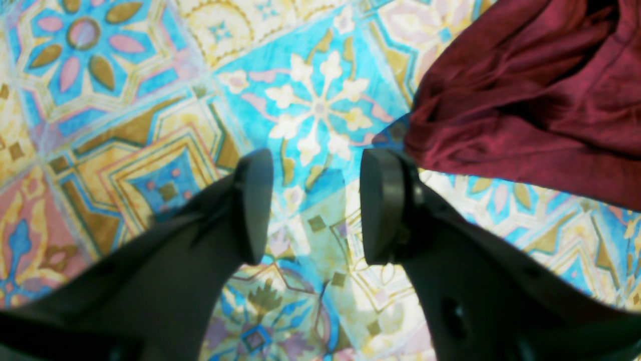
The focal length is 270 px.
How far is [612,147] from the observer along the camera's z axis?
171 mm

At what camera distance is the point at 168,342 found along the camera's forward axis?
2.51 inches

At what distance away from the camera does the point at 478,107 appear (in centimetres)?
15.0

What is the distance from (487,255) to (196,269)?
0.07m

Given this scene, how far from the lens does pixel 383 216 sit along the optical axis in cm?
8.5

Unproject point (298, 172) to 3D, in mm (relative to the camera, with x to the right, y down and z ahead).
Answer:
(-15, -6, 149)

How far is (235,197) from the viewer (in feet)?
0.28

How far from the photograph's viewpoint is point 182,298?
0.226 ft

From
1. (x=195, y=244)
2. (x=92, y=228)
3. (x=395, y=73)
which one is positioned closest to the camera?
(x=195, y=244)

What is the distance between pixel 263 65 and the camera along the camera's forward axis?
149mm

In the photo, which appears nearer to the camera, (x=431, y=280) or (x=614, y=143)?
(x=431, y=280)

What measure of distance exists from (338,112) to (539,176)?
0.13 m

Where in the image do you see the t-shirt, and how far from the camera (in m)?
(531, 95), 0.155 m

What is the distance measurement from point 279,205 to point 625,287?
236mm

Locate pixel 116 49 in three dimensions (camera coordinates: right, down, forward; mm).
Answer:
(-107, -68, 137)

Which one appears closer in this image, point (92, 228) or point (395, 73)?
point (92, 228)

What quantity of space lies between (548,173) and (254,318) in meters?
0.19

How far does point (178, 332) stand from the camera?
0.222ft
